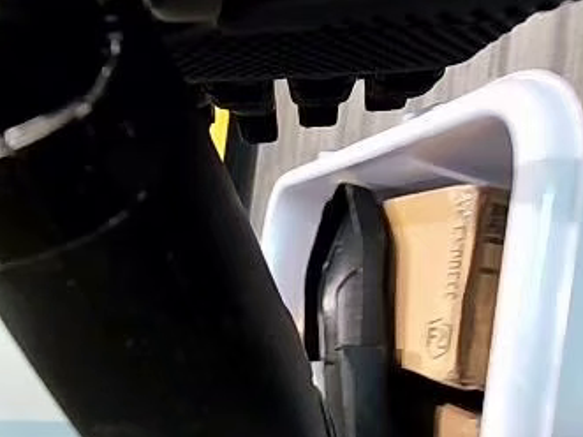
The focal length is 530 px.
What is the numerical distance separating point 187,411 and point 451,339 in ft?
1.089

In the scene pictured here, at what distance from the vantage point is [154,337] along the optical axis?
0.061 meters

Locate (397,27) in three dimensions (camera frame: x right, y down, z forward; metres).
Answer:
(0.012, -0.022, 0.066)

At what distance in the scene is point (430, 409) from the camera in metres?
0.407

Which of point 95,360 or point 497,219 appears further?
point 497,219

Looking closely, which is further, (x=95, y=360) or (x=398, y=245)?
(x=398, y=245)

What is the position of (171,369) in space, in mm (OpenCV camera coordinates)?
(-15, 18, 63)

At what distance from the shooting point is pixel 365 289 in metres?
0.434

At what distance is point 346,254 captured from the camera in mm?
461

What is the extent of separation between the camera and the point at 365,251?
44.5cm

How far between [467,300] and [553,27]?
69.8 cm

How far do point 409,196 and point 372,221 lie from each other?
0.117ft

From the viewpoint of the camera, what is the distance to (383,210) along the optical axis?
46.3 centimetres

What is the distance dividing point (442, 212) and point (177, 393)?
365 millimetres

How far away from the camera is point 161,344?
0.061m

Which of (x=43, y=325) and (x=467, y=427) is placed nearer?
(x=43, y=325)

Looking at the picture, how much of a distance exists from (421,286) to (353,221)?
8.5 centimetres

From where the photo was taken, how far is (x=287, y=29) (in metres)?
0.065

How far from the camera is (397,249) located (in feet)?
1.449

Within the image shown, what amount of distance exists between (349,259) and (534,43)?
26.20 inches

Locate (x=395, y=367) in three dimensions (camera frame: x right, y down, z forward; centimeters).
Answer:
(8.1, 11.7, 41.6)
